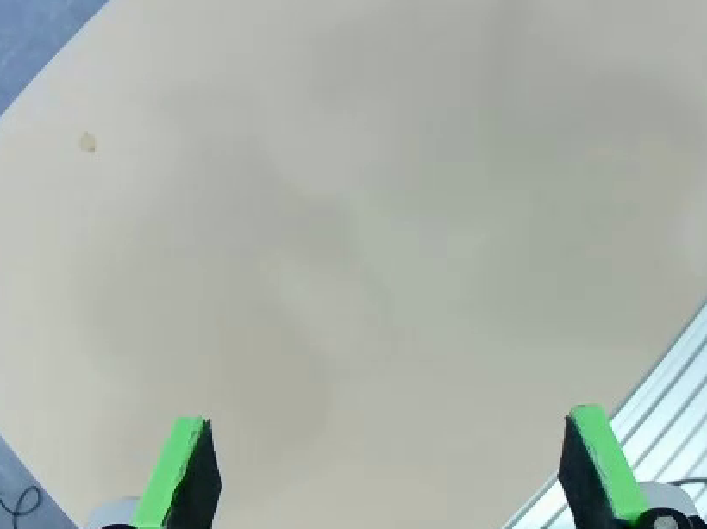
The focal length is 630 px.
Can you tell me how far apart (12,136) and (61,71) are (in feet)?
0.261

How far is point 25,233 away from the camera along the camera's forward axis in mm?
534

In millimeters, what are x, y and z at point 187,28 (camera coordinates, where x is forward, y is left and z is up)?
(543, 157, 219)

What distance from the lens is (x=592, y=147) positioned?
506 millimetres

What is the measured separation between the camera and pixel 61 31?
152.4 centimetres

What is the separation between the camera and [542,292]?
496 mm

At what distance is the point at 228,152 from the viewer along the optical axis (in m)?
0.527

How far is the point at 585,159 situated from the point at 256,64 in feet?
0.983

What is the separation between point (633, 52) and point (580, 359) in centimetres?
28.3

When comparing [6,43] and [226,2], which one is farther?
[6,43]

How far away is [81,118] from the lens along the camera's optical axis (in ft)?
1.777

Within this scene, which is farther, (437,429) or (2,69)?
(2,69)

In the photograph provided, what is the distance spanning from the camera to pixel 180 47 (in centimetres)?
54.2

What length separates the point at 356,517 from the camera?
487mm

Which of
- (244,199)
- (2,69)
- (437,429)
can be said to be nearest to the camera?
(437,429)

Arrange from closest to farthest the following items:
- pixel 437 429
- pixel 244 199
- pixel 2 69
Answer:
pixel 437 429 → pixel 244 199 → pixel 2 69

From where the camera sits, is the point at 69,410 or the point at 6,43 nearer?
the point at 69,410

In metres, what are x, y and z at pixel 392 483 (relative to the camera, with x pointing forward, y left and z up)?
(0.488, -0.030, -0.178)

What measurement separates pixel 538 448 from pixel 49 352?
17.10 inches

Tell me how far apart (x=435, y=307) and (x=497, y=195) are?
10.6cm

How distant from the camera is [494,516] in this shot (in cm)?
47.8

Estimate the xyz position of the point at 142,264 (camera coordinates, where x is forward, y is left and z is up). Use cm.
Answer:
(52.2, 18.3, 0.0)

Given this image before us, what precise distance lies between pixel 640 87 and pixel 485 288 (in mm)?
235
